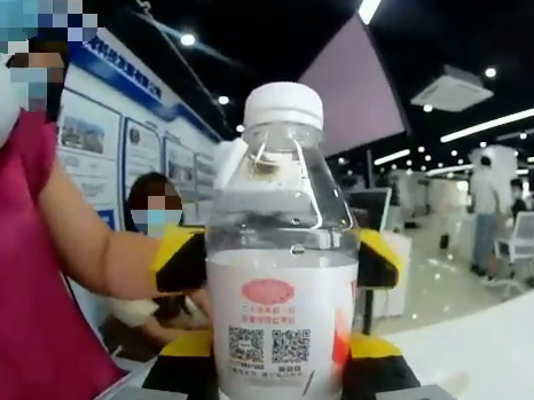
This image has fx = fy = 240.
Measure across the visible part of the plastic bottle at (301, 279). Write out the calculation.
Physical span: about 4.5 cm
Edges: (209, 279), (355, 279)
Span in the image = 355 - 209 = 146 px
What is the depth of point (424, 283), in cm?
271.9
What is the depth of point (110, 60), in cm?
118.2
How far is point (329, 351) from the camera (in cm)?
6.8
